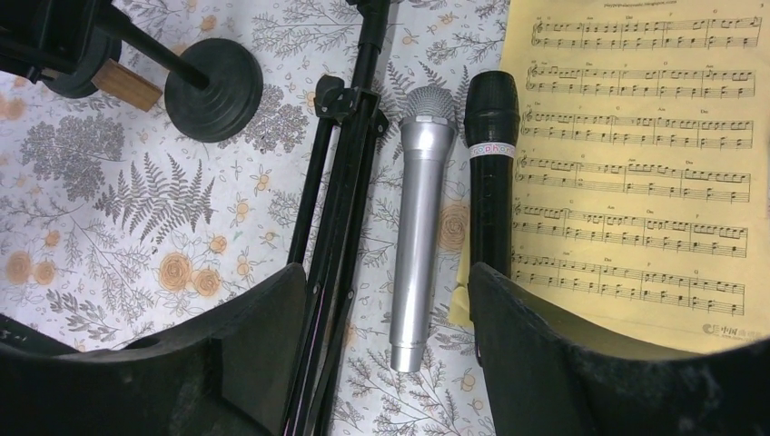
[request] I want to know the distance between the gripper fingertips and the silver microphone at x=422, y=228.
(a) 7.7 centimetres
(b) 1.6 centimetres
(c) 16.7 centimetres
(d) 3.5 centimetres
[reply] (c) 16.7 centimetres
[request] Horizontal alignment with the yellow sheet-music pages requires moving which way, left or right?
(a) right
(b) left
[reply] (a) right
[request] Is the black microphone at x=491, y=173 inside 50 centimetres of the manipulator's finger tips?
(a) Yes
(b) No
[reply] (a) Yes
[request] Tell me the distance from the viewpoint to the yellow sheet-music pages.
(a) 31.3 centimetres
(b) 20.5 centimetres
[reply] (a) 31.3 centimetres
